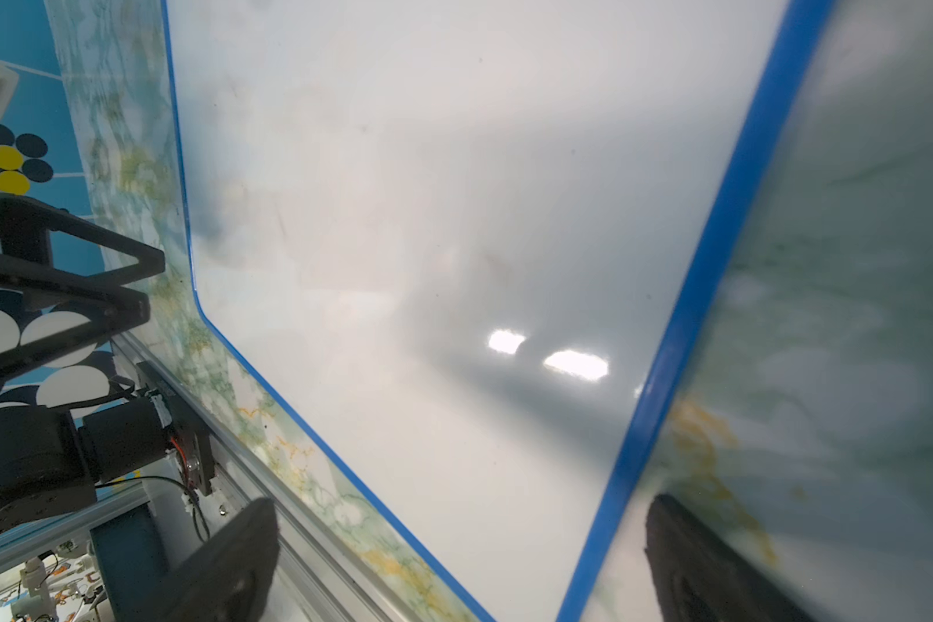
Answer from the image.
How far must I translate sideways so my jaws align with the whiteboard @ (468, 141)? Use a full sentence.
For the fingers to line up with the whiteboard, the hand should shift 4 millimeters right.
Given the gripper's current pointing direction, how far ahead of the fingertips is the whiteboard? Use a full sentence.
For the fingertips to be even with the whiteboard, the arm must advance 51 millimeters.
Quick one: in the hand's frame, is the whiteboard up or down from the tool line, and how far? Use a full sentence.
In the end effector frame, the vertical misalignment between the approach axis and the whiteboard is 76 millimeters up.
